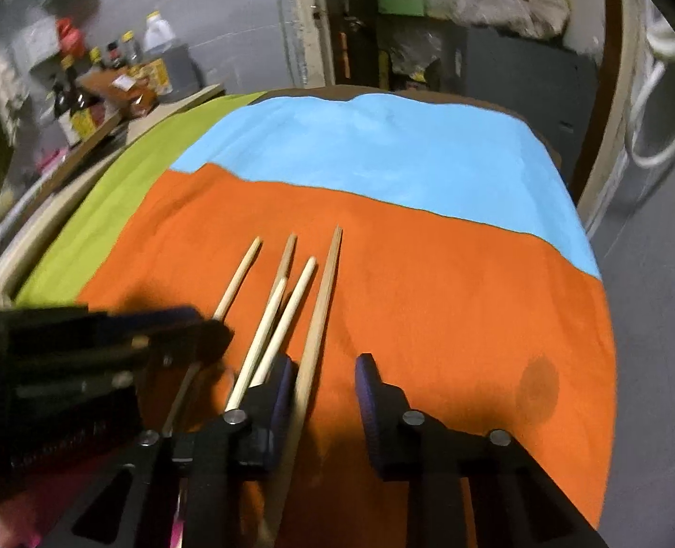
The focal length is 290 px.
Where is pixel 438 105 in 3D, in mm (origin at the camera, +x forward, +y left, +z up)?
(251, -106, 174)

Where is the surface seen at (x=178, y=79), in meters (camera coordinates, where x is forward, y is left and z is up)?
(0.470, 0.344, 0.443)

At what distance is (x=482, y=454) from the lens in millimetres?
63

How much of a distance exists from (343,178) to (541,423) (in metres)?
0.183

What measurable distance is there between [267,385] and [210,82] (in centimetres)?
74.0

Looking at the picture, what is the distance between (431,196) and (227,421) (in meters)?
0.162

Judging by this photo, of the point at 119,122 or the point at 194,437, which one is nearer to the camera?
the point at 194,437

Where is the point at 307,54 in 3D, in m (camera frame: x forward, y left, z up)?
(0.479, 0.053, 0.462)

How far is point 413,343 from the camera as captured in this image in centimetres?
12.1

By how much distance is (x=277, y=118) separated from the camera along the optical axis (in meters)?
0.248

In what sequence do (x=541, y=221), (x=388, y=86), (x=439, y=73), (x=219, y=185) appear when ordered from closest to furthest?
(x=541, y=221)
(x=219, y=185)
(x=439, y=73)
(x=388, y=86)

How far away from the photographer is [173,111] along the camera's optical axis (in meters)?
0.447

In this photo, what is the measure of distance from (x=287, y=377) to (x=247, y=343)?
33 millimetres

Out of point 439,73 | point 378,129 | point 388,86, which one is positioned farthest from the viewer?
point 388,86

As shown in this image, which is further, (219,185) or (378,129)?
(378,129)

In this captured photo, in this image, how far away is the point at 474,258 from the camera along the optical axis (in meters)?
0.141

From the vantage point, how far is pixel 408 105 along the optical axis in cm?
25.2

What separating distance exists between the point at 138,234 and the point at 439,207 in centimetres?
20.7

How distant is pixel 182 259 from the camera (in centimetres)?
16.1

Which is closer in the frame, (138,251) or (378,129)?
(138,251)

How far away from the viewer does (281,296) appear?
0.140 m

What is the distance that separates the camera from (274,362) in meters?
0.109
